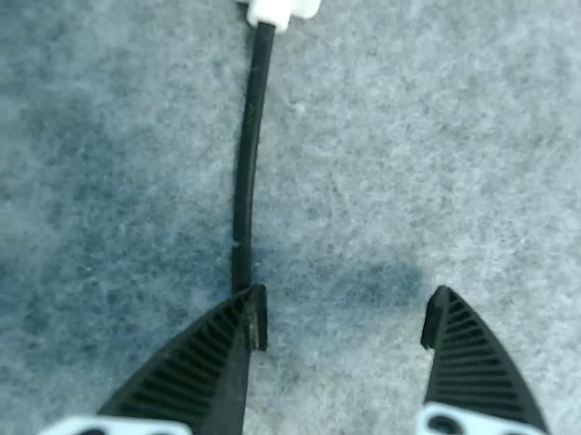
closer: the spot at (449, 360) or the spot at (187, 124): The spot at (449, 360).
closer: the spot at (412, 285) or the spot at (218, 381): The spot at (218, 381).
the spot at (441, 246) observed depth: 0.13 m.
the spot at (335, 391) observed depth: 0.12 m.
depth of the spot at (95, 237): 0.12 m.
